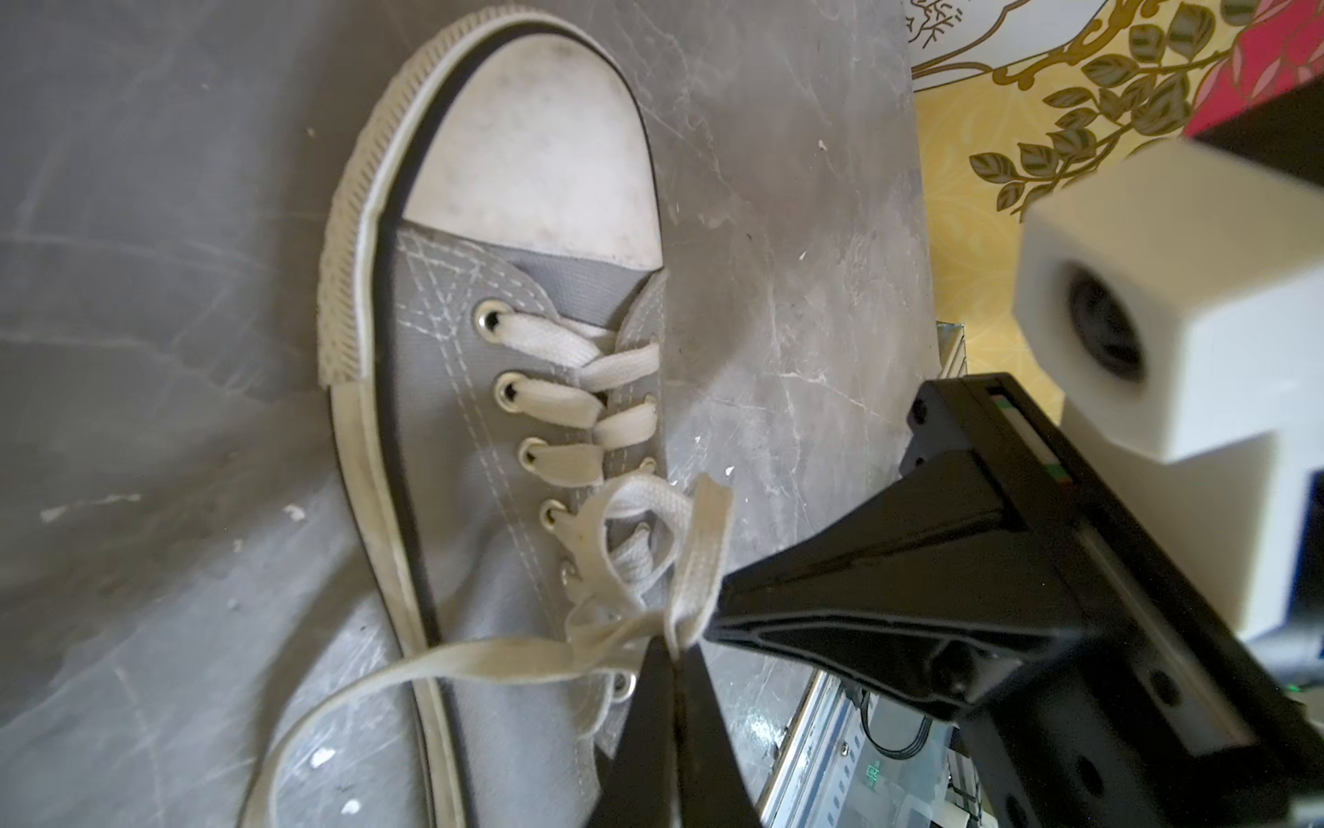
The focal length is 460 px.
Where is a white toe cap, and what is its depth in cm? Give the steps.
Pixel: (534, 149)
Edge pixels: (530, 249), (569, 38)
Apparent span = √((569 - 530)² + (249 - 38)²) = 215 px
True span ≈ 4.7 cm
Depth = focal length × true span / apparent span = 460 × 4.7 / 215 = 10.1 cm
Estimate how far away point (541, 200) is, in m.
0.104
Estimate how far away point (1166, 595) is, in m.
0.095
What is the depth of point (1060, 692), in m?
0.108
